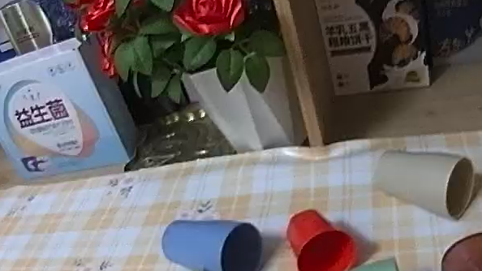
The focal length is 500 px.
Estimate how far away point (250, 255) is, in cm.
54.8
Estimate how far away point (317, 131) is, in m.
0.672
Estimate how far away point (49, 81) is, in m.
0.777
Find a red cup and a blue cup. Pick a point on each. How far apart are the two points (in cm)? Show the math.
Red cup: at (323, 248), depth ~ 51.9 cm
Blue cup: at (224, 251), depth ~ 53.0 cm
Difference in the image plane ~ 10.5 cm
Depth difference = 53.0 - 51.9 = 1.1 cm
Straight-line distance = sqrt(difference in the image plane**2 + depth difference**2) = sqrt(10.5**2 + 1.1**2) = 10.6 cm
